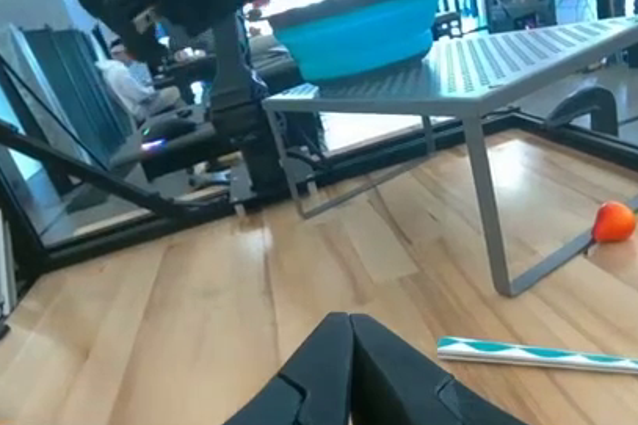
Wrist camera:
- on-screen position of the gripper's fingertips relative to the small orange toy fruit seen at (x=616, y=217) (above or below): below
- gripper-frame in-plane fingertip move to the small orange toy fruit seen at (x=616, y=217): 0.237 metres right and 0.066 metres down
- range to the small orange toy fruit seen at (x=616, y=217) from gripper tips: 0.380 metres
